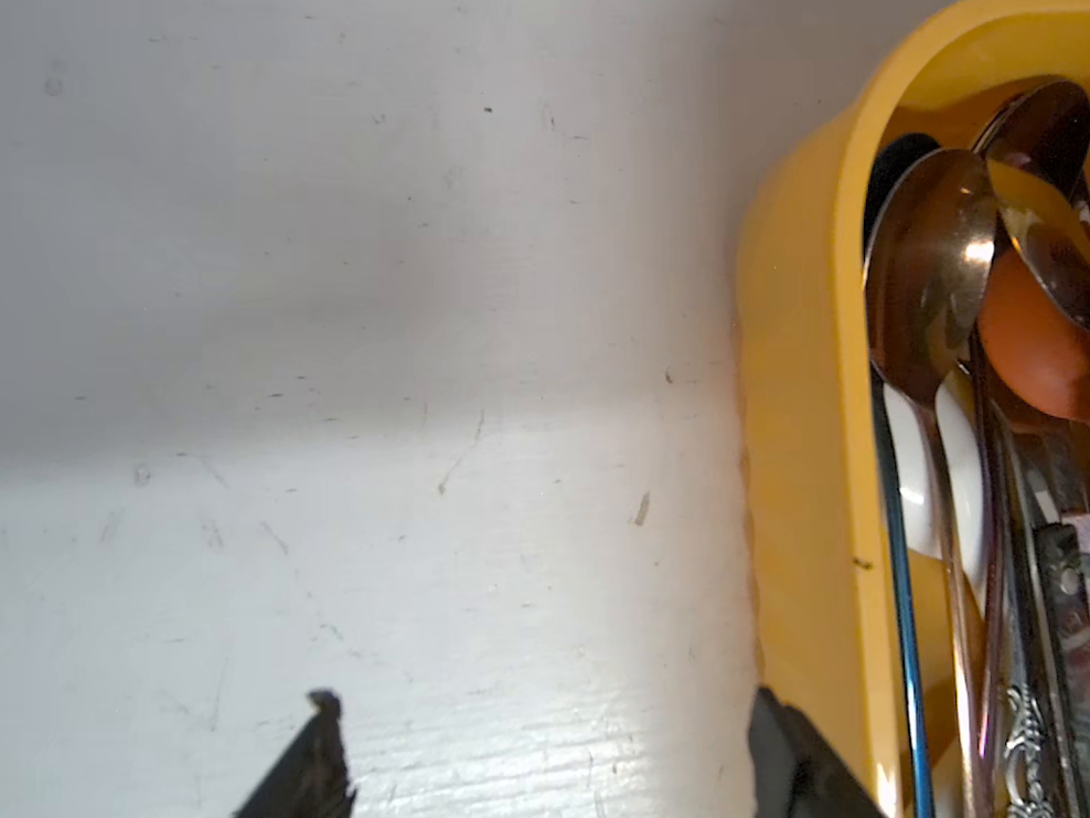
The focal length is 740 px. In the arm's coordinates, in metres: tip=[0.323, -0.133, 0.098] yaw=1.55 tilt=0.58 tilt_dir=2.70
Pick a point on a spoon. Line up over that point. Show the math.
Spoon: at (933, 240)
Spot straight below the gripper: (459, 567)
Offset right in the image ≈ 0.103 m
Offset up in the image ≈ 0.071 m
Image right, in the arm's axes = (cos(yaw), sin(yaw)) = (cos(1.55), sin(1.55)) = (0.021, 1.000)
Image up, in the arm's axes = (-sin(yaw), cos(yaw)) = (-1.000, 0.021)
Move = offset right * image right + offset up * image up = 0.103 * (0.021, 1.000) + 0.071 * (-1.000, 0.021) = (-0.069, 0.104) m
Goal = tip + move = (0.323, -0.133) + (-0.069, 0.104) = (0.254, -0.029) m
Length of the move = sqrt((-0.069)^2 + 0.104^2) = 0.125 m
Lined up before moving (within 0.02 m)? 0.125 >= 0.02, so no
